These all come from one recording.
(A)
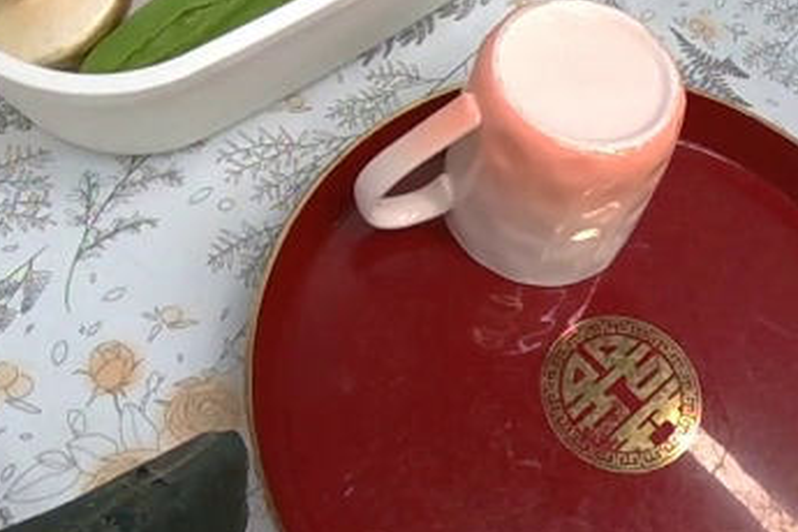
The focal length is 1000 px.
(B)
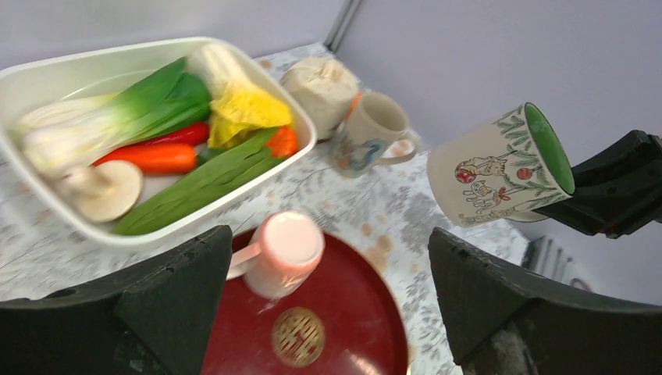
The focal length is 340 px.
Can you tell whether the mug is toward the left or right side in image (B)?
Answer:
Right
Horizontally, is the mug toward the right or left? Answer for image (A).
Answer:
Right
